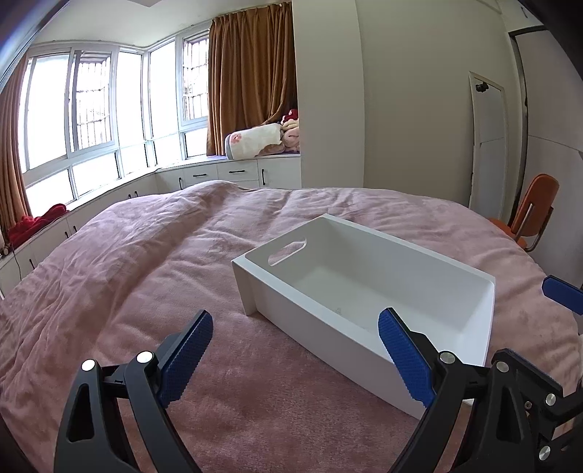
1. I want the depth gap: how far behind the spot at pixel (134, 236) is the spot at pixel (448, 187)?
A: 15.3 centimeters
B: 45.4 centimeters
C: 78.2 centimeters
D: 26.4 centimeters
C
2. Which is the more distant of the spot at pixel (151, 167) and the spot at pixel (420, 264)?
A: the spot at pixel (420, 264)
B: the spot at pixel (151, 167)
B
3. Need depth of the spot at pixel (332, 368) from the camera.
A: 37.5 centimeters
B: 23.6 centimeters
B
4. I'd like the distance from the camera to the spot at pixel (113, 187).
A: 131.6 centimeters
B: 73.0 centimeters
A
